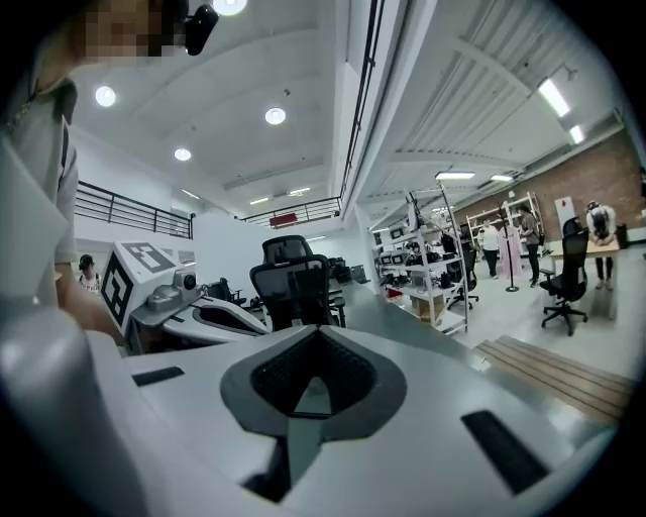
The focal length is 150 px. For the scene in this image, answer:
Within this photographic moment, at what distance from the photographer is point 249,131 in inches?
168.03

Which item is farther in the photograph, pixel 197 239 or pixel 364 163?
pixel 197 239

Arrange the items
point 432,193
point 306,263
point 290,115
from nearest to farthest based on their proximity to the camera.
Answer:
point 306,263
point 432,193
point 290,115

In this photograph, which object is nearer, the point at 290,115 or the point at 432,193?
the point at 432,193

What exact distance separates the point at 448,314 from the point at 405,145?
2815 mm

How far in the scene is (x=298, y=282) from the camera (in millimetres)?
953

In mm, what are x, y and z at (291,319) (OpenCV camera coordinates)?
(-178, 433, 929)

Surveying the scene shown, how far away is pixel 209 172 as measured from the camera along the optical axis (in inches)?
216.79

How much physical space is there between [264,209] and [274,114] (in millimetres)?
6650

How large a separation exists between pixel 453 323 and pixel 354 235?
618.8 centimetres

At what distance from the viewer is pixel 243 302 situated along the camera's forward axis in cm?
406.0

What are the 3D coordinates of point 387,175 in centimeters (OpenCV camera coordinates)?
(154.1, -174.6, 306.5)

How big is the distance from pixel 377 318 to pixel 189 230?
685.5 centimetres

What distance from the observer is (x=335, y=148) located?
4.880 metres

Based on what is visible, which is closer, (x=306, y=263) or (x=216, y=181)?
(x=306, y=263)

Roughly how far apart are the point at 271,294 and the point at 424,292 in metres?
1.945

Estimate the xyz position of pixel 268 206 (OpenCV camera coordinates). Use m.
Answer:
(-3.192, -2.950, 9.312)

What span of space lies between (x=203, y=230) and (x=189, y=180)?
101.11 inches

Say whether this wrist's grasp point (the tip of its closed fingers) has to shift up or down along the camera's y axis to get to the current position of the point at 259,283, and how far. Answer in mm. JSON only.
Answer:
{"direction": "down", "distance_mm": 152}

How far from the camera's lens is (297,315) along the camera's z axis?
91.4 centimetres

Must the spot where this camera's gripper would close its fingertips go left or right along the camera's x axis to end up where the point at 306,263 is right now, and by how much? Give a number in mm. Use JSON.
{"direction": "left", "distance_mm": 69}

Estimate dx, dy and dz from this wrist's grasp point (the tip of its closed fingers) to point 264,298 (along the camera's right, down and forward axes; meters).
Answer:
(-0.362, 0.262, 0.884)

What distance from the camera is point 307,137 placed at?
523.3 cm

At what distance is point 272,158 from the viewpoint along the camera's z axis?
5977 mm

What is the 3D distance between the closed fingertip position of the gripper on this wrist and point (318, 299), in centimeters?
90.7

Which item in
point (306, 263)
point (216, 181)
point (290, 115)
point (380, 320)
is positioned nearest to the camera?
point (306, 263)

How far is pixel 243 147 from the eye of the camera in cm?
495.0
